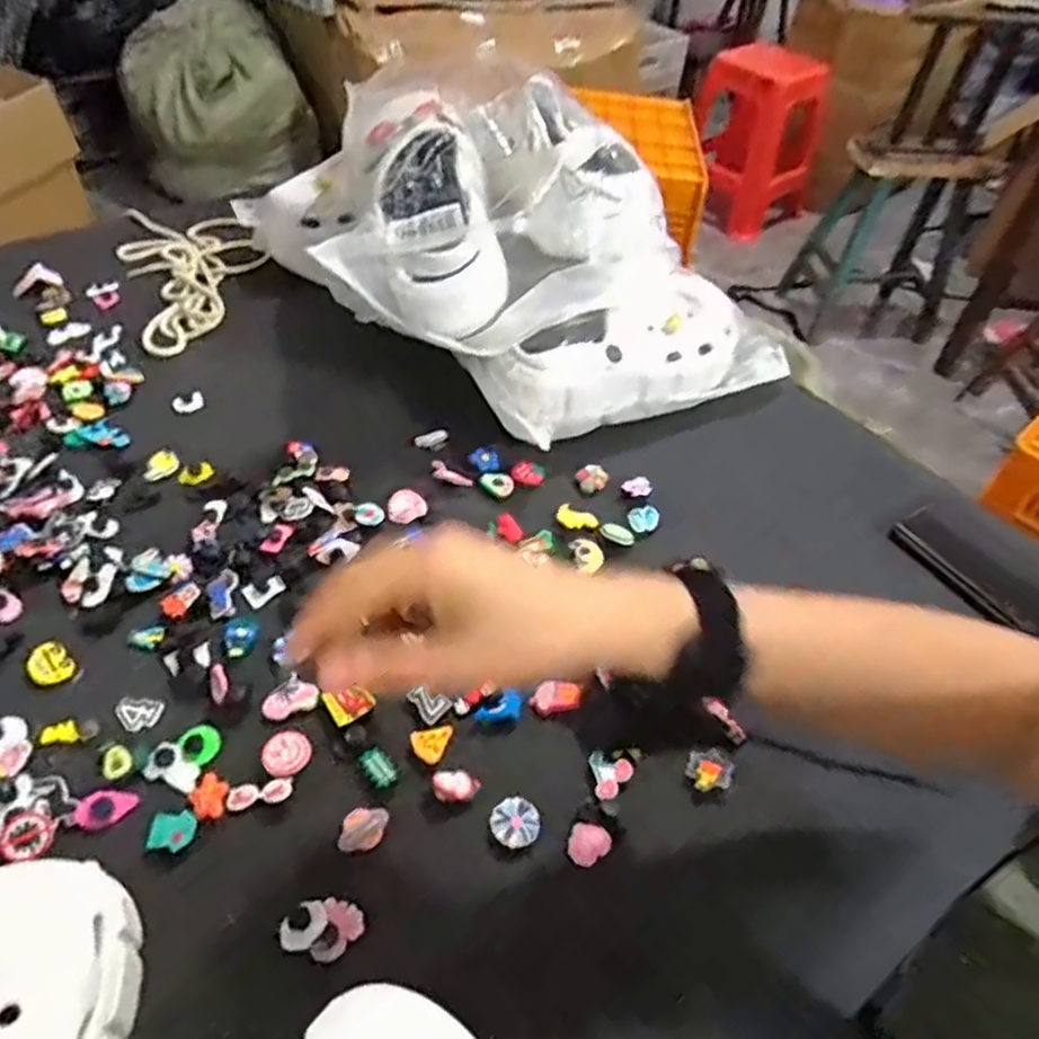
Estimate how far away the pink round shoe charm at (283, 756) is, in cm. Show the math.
Edges: (260, 752), (312, 752)
Actual size across the view ≈ 3.0 cm
Apparent size = 312 - 260 = 52 px
Focal length ≈ 750 px
Distance from the camera = focal length * actual size / apparent size = 750 * 3.0 / 52 = 43.3 cm
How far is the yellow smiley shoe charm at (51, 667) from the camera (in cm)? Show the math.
Edges: (24, 666), (77, 667)
Actual size across the view ≈ 3.3 cm
Apparent size = sqrt((77 - 24)^2 + (667 - 666)^2) = 53 px
Distance from the camera = focal length * actual size / apparent size = 750 * 3.3 / 53 = 46.7 cm
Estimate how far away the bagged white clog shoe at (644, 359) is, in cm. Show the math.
Edges: (486, 404), (749, 319)
Actual size across the view ≈ 23.7 cm
Apparent size = sqrt((749 - 486)^2 + (404 - 319)^2) = 276 px
Distance from the camera = focal length * actual size / apparent size = 750 * 23.7 / 276 = 64.4 cm
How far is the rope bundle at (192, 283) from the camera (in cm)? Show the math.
Edges: (117, 257), (270, 257)
Actual size across the view ≈ 16.0 cm
Apparent size = 270 - 117 = 153 px
Distance from the camera = focal length * actual size / apparent size = 750 * 16.0 / 153 = 78.4 cm
